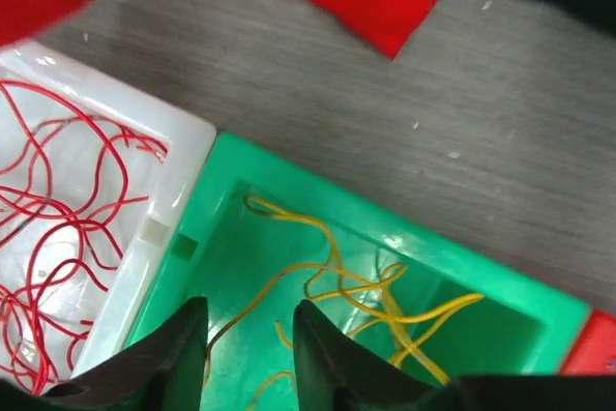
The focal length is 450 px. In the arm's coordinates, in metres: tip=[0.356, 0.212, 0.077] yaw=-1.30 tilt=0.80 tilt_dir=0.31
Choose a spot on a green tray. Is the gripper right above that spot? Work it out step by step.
Green tray: pixel (509, 335)
Going straight down, the gripper lands at: (253, 284)
Offset right in the picture ~ 0.083 m
Offset up in the picture ~ -0.007 m
Picture right, in the arm's axes = (cos(yaw), sin(yaw)) = (cos(-1.30), sin(-1.30)) = (0.267, -0.964)
Picture up, in the arm's axes = (-sin(yaw), cos(yaw)) = (0.964, 0.267)
Move = offset right * picture right + offset up * picture up = 0.083 * (0.267, -0.964) + (-0.007) * (0.964, 0.267) = (0.015, -0.082) m
Goal = tip + move = (0.356, 0.212) + (0.015, -0.082) = (0.371, 0.130) m
Distance to move = sqrt(0.015**2 + (-0.082)**2) = 0.083 m
Lined up (within 0.02 m)? 0.083 >= 0.02, so no
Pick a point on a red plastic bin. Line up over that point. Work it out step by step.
Red plastic bin: pixel (614, 349)
Going straight down, the gripper lands at: (253, 284)
Offset right in the picture ~ 0.109 m
Offset up in the picture ~ -0.008 m
Picture right, in the arm's axes = (cos(yaw), sin(yaw)) = (cos(-1.30), sin(-1.30)) = (0.267, -0.964)
Picture up, in the arm's axes = (-sin(yaw), cos(yaw)) = (0.964, 0.267)
Move = offset right * picture right + offset up * picture up = 0.109 * (0.267, -0.964) + (-0.008) * (0.964, 0.267) = (0.021, -0.107) m
Goal = tip + move = (0.356, 0.212) + (0.021, -0.107) = (0.377, 0.105) m
Distance to move = sqrt(0.021**2 + (-0.107)**2) = 0.109 m
Lined up before the move (within 0.02 m)? 0.109 >= 0.02, so no
